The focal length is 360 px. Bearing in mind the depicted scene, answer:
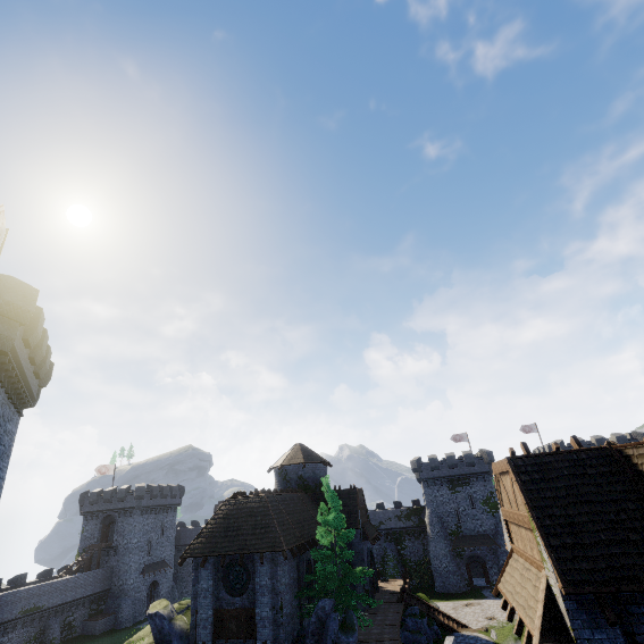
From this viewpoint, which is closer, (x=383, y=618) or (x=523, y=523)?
(x=523, y=523)

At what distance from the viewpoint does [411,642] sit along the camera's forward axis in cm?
2339

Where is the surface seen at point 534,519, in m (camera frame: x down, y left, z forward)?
(5.53, -5.88, 10.12)

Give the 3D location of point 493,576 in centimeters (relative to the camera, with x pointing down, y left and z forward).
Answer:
(3395, -2269, 4804)

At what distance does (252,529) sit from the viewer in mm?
22939

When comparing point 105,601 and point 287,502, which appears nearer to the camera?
point 287,502

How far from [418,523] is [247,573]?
41.1 metres

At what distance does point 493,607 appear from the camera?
39867mm

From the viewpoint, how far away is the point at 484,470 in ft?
174

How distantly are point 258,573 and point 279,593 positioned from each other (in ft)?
5.50

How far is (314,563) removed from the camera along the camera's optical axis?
88.8 feet

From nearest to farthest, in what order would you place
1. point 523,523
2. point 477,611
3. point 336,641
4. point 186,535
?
point 523,523, point 336,641, point 477,611, point 186,535

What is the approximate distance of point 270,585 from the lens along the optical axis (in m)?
21.0

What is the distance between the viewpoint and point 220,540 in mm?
22888

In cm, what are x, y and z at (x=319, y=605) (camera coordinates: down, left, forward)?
(1643, 16, 2055)

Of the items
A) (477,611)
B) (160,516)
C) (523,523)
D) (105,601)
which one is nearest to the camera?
(523,523)

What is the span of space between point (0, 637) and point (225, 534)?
35.4 metres

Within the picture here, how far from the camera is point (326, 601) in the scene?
2062 centimetres

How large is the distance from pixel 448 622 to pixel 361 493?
12.1 meters

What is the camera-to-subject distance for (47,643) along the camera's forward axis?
39.4m

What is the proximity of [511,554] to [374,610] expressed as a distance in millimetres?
20920

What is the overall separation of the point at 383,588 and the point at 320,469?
1264 cm

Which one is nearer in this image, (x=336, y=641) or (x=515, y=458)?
(x=515, y=458)
